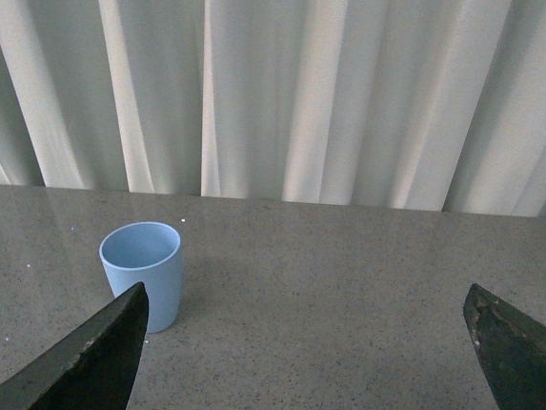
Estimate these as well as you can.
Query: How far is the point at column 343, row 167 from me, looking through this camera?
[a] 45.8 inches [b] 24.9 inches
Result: b
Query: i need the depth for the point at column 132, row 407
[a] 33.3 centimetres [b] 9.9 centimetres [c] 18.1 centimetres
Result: a
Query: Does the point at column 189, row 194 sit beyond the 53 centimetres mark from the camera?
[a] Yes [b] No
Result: a
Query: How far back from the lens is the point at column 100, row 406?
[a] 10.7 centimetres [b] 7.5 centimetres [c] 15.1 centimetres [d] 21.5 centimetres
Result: b
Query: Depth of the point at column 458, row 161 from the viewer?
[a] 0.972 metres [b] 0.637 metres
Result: b
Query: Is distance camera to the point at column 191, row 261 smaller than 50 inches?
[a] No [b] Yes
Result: b
